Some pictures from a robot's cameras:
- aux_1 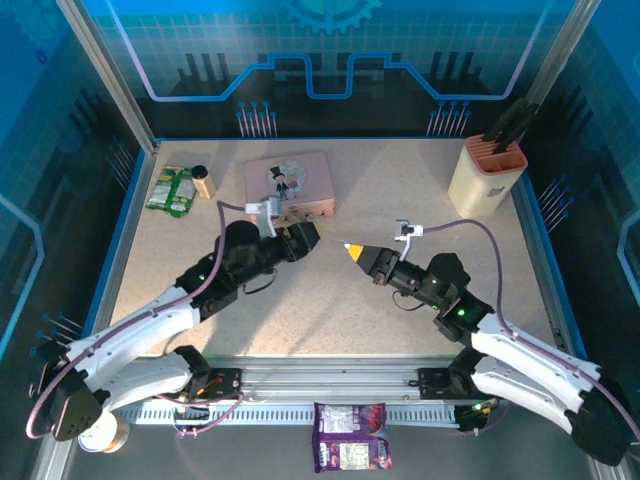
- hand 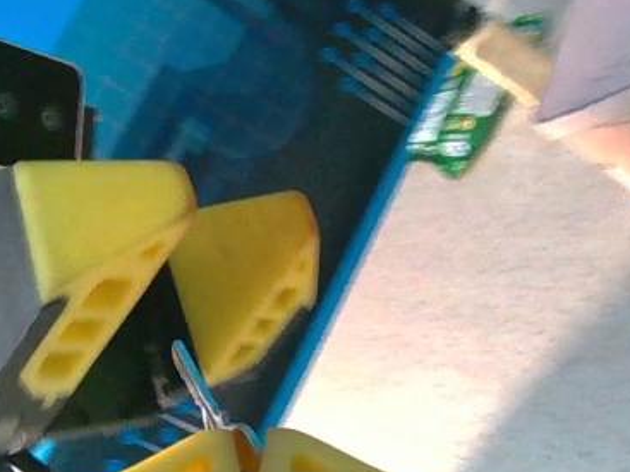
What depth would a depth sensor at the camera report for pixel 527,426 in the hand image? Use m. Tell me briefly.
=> Its depth is about 0.432 m.
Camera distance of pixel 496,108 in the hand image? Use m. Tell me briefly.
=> Its depth is about 0.652 m.
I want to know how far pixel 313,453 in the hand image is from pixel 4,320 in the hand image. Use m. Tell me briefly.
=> Around 0.086 m.
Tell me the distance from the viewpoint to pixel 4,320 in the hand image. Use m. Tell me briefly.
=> Somewhere near 0.138 m.
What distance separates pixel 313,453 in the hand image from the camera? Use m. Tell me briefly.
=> 0.084 m, roughly.
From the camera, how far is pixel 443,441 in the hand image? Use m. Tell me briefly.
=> It's 0.492 m away.
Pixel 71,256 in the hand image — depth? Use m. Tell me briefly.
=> Pixel 71,256 in the hand image sits about 0.134 m away.
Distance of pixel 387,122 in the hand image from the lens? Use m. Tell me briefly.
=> Somewhere near 0.860 m.
